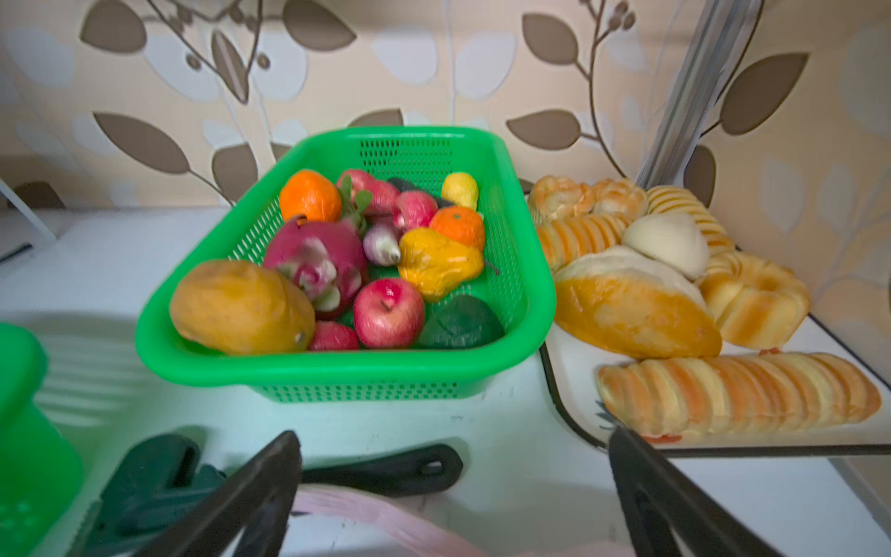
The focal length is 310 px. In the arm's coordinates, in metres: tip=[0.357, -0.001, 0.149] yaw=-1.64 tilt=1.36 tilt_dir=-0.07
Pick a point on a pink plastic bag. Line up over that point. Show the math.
Pink plastic bag: pixel (385, 521)
Where the gripper would land: below the image
Error right in the image: about -0.038 m
Error up in the image: about 0.014 m
Image right, in the arm's axes = (cos(yaw), sin(yaw)) = (cos(-1.64), sin(-1.64)) = (-0.069, -0.998)
Image up, in the arm's axes = (-sin(yaw), cos(yaw)) = (0.998, -0.069)
Move = error right * image right + error up * image up = -0.038 * (-0.069, -0.998) + 0.014 * (0.998, -0.069) = (0.017, 0.037) m
Goal = tip + move = (0.357, -0.001) + (0.017, 0.037) = (0.374, 0.036) m
Distance to move = sqrt(0.017^2 + 0.037^2) = 0.041 m
Lined up before the move (within 0.02 m)? 0.041 >= 0.02, so no
